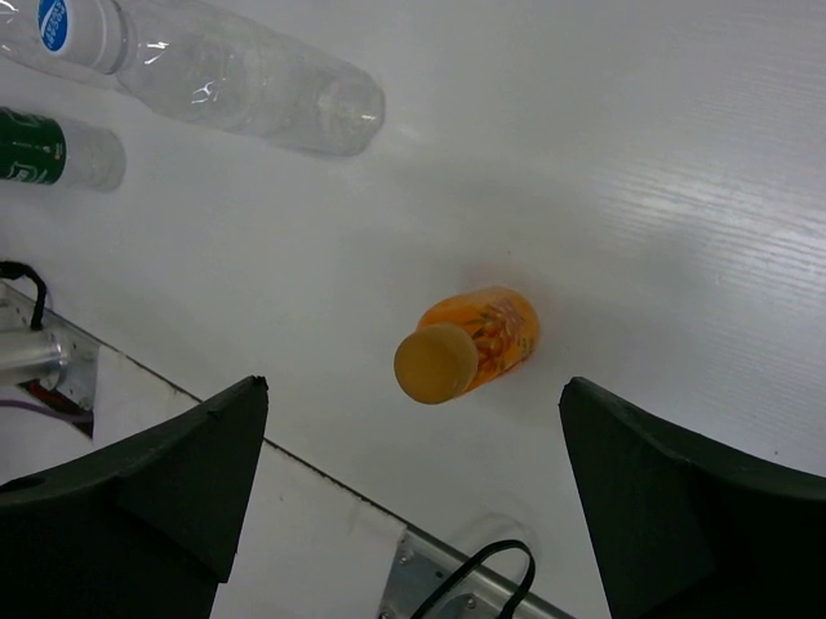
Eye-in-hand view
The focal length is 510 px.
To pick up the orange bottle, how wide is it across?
5.6 centimetres.
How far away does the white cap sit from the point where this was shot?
21.4 centimetres.
